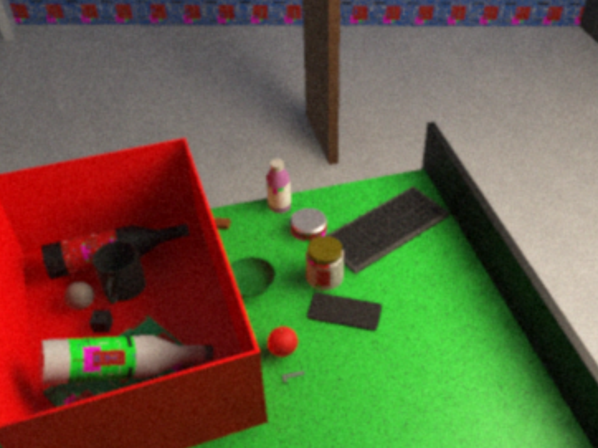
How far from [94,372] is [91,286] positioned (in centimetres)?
32.6

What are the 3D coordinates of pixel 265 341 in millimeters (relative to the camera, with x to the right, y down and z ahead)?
(-67, 237, 1396)

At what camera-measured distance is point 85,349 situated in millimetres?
1223

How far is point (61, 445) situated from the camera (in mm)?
1111

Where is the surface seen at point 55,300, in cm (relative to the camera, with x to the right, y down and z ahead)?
(-50.7, 16.0, 149.1)

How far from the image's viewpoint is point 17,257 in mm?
1520

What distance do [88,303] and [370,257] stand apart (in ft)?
1.973

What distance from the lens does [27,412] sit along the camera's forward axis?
1.251 meters

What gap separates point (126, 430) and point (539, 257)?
1681 mm

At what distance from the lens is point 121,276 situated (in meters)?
1.432

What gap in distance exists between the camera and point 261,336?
4.611 feet

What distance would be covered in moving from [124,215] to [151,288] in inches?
8.13

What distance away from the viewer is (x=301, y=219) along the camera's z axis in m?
1.600

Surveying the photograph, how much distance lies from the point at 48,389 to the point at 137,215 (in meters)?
0.458

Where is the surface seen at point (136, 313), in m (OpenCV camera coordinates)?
(-0.334, 0.186, 1.457)

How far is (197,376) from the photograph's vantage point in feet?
3.616

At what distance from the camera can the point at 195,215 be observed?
1666mm
